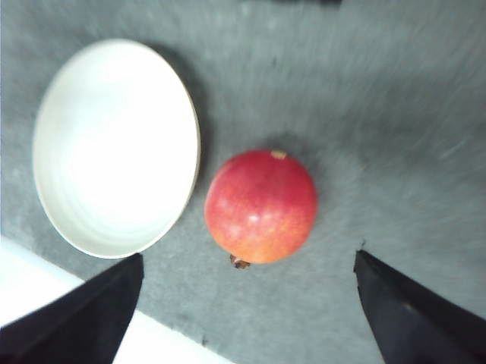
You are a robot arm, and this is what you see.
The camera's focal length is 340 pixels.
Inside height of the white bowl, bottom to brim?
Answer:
Approx. 2.3 centimeters.
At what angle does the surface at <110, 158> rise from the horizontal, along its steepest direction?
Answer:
Approx. 5°.
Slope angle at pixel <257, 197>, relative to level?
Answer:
Approx. 19°.
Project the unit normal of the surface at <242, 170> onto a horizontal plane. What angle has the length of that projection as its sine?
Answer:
Approx. 34°.
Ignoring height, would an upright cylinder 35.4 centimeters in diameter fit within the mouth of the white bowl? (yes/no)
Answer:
No.
